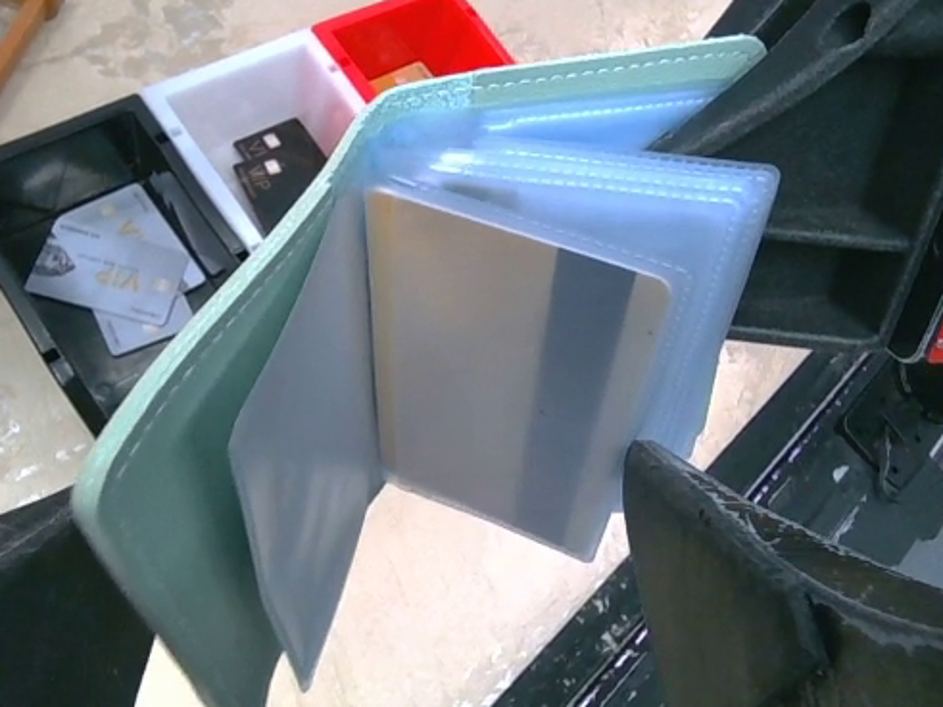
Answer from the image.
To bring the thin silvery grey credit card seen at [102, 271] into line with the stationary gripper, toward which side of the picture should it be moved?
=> Right
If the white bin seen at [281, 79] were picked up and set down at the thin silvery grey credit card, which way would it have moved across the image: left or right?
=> Left
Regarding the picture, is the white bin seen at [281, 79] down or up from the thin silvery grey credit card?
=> Up
